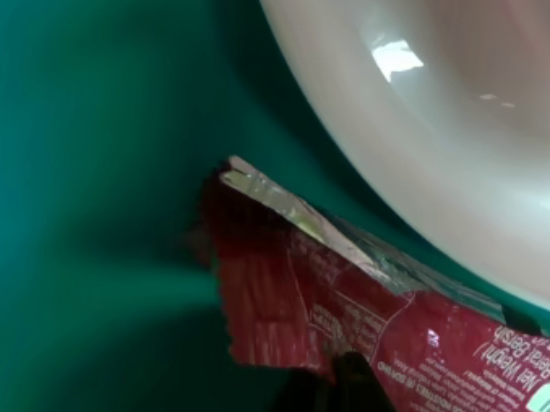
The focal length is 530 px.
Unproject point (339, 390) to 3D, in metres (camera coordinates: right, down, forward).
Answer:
(0.010, 0.028, 0.079)

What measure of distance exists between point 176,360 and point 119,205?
0.123 feet

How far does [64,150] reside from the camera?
0.366ft

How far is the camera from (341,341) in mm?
108

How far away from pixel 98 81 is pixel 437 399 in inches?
3.75

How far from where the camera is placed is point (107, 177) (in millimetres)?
113

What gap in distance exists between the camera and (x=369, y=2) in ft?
0.300

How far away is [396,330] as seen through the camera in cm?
10.9

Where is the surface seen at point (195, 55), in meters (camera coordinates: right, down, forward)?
(-0.016, -0.030, 0.106)

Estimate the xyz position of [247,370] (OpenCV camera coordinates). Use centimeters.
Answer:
(-0.6, 3.7, 12.3)

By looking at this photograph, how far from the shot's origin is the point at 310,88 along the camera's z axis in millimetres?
88

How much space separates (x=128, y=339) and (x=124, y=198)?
0.032m

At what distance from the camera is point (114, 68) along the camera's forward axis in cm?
10.7

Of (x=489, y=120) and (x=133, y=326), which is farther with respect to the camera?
(x=133, y=326)

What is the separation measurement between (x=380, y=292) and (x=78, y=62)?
0.076 m

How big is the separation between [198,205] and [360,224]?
35 mm

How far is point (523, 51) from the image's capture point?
3.73 inches

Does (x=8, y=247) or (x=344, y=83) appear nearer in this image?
(x=344, y=83)

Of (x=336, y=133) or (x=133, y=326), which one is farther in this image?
(x=133, y=326)

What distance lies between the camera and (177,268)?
117 millimetres

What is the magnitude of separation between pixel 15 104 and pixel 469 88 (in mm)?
89
